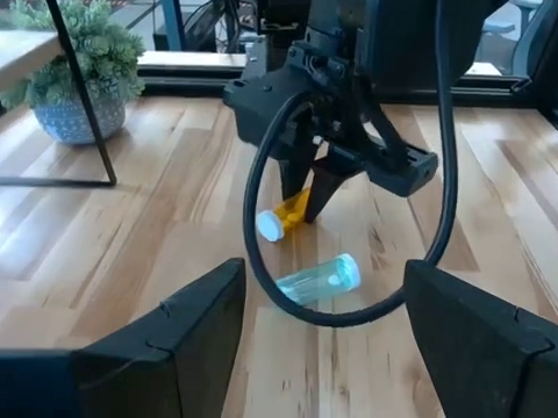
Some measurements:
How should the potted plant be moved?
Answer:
Lift it by the pot, not the leaves.
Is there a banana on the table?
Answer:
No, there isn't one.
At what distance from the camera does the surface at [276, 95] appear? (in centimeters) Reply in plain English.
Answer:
24.1 cm from the camera.
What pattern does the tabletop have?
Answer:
It has wood grain in strips of lighter and darker brown.
